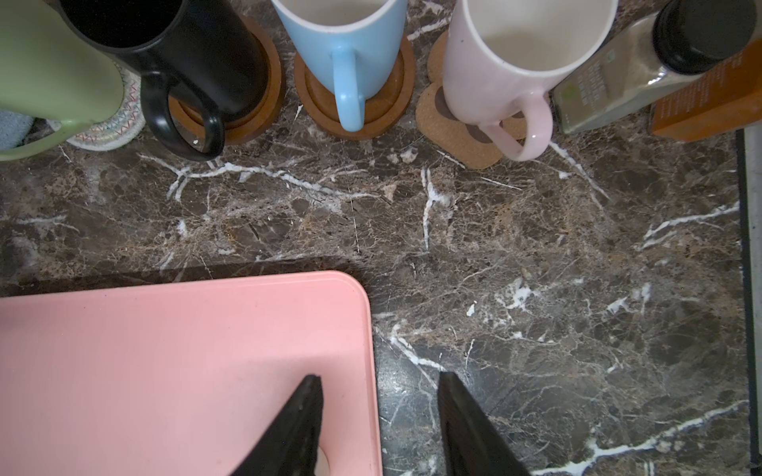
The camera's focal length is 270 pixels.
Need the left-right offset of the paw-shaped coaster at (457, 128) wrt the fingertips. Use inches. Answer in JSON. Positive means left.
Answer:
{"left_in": -2.9}
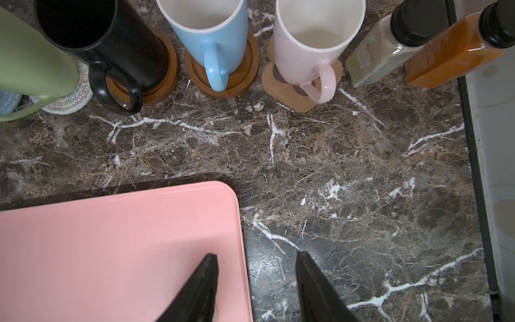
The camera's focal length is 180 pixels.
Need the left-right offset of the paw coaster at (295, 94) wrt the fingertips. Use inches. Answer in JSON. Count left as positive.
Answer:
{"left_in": -2.3}
